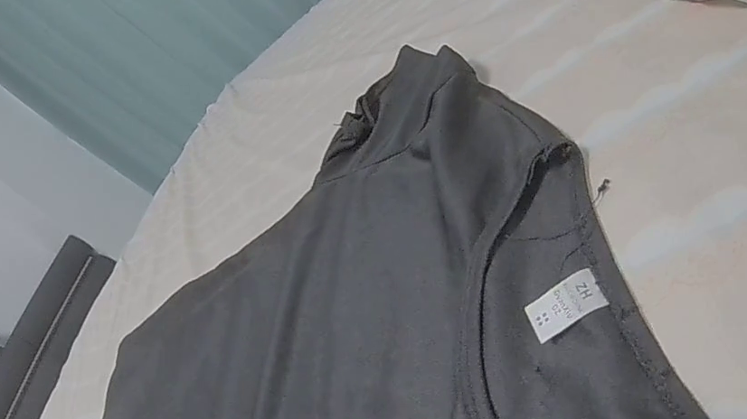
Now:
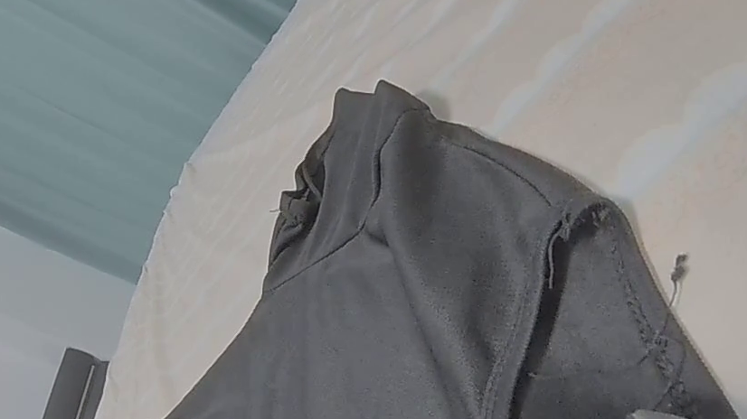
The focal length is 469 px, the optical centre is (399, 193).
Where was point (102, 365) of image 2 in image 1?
[102, 257]
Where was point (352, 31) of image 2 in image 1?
[419, 0]
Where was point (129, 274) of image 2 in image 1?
[148, 180]
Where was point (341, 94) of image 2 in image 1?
[405, 49]
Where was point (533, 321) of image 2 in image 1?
[514, 204]
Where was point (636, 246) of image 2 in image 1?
[583, 173]
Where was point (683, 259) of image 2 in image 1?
[607, 181]
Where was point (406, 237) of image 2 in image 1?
[443, 149]
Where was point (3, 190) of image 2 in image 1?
[41, 73]
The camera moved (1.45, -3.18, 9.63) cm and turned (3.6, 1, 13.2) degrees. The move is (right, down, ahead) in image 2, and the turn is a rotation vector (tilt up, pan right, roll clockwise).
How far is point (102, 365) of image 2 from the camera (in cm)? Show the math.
Same point in image 1: (102, 257)
Lens distortion: too large to triangulate
Estimated depth ≈ 200.9 cm
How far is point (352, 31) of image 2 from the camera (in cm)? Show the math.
Same point in image 1: (419, 0)
Lens distortion: too large to triangulate
Estimated depth ≈ 50.7 cm
